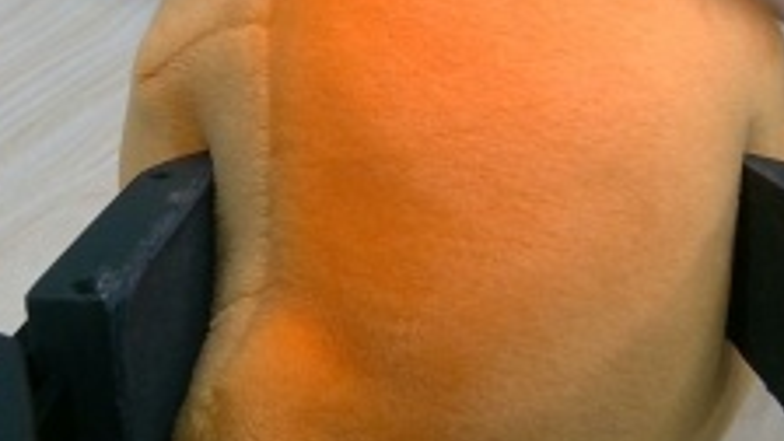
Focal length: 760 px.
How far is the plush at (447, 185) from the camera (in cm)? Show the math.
Physical span: about 7.3 cm
Opposite edges: (132, 103), (728, 259)
Span in the image = sqrt((728 - 132)^2 + (259 - 103)^2) = 616 px
Distance = focal length * physical span / span in the image = 760 * 7.3 / 616 = 9.0 cm
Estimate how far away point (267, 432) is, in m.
0.075
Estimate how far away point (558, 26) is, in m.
0.094
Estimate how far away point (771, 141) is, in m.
0.095
